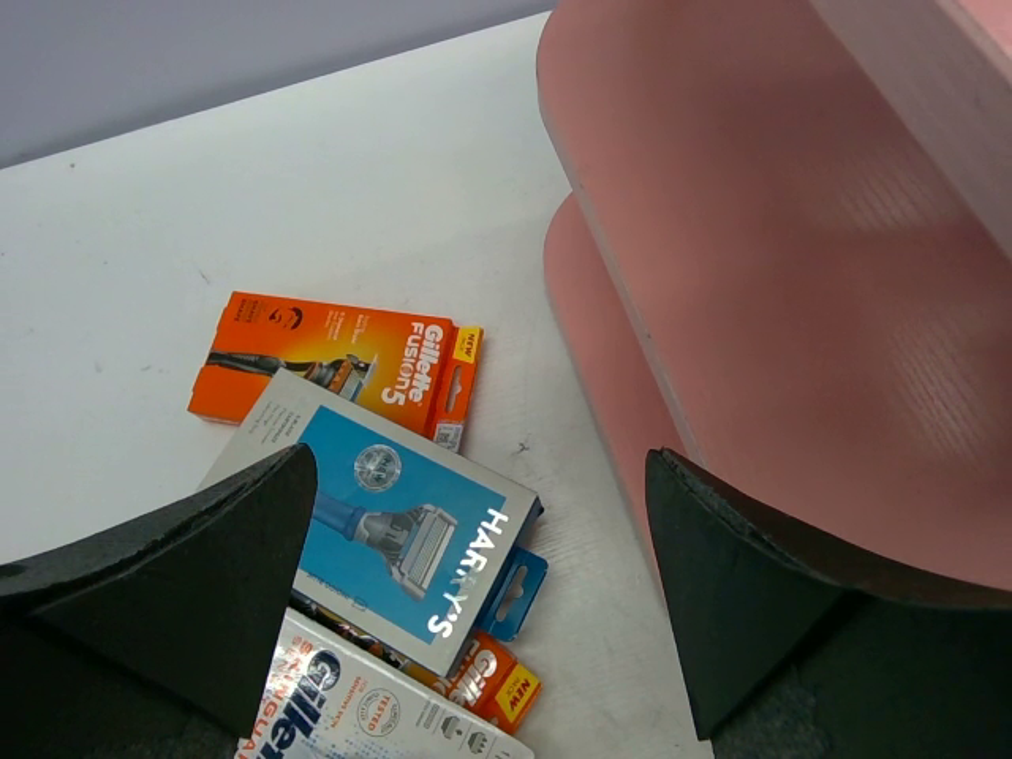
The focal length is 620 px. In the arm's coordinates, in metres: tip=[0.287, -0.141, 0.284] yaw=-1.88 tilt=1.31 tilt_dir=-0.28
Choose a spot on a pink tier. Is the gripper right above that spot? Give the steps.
Pink tier: pixel (816, 293)
Where the gripper would land: (529, 579)
Error right in the image ≈ 0.121 m
Error up in the image ≈ 0.089 m
Image right, in the arm's axes = (cos(yaw), sin(yaw)) = (cos(-1.88), sin(-1.88)) = (-0.304, -0.953)
Image up, in the arm's axes = (-sin(yaw), cos(yaw)) = (0.953, -0.304)
Move = error right * image right + error up * image up = 0.121 * (-0.304, -0.953) + 0.089 * (0.953, -0.304) = (0.048, -0.142) m
Target = tip + move = (0.287, -0.141) + (0.048, -0.142) = (0.335, -0.283) m
Distance to move = sqrt(0.048^2 + (-0.142)^2) = 0.150 m
Lined up (within 0.02 m)? 0.150 >= 0.02, so no
